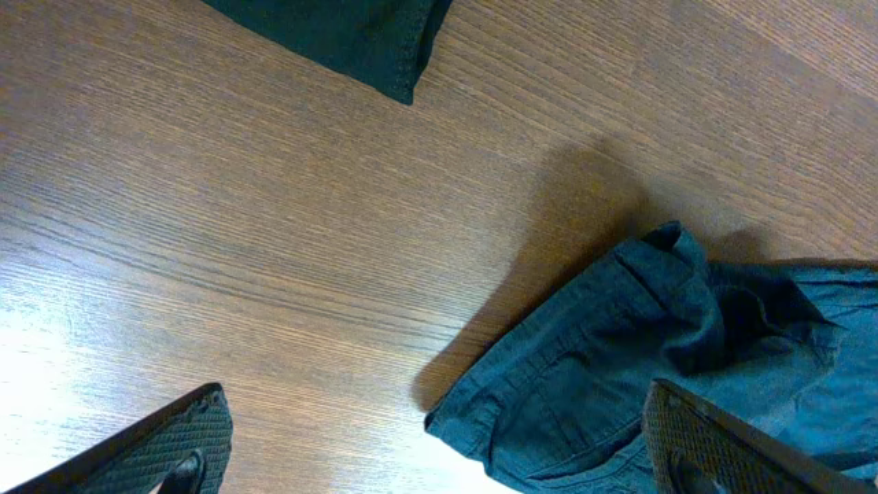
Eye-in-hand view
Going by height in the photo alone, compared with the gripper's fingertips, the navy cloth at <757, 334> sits higher.
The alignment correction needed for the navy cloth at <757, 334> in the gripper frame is 21.9 centimeters to the right and 11.5 centimeters down.
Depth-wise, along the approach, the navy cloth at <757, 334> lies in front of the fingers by 17.7 centimeters.
